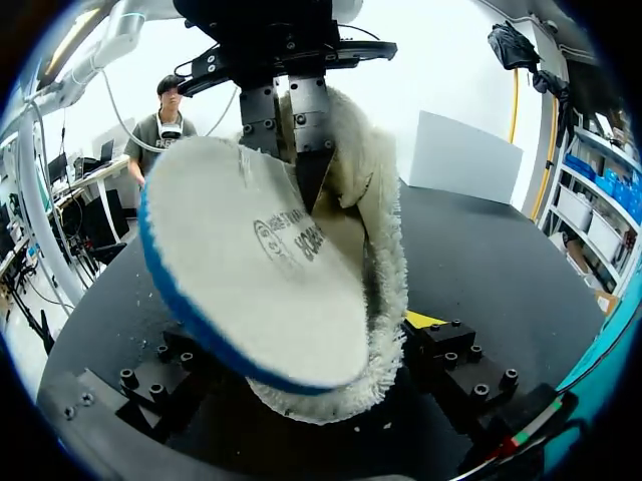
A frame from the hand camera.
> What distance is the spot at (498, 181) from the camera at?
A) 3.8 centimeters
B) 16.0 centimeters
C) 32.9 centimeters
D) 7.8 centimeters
C)
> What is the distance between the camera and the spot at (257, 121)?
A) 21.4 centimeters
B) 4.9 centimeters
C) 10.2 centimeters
C)
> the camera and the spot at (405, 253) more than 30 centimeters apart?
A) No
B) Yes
A)
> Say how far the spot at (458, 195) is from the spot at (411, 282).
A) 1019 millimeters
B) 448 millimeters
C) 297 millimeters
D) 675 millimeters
C)
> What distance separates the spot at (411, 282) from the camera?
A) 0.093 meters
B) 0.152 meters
B)
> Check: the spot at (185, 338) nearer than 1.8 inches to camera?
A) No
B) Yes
A)
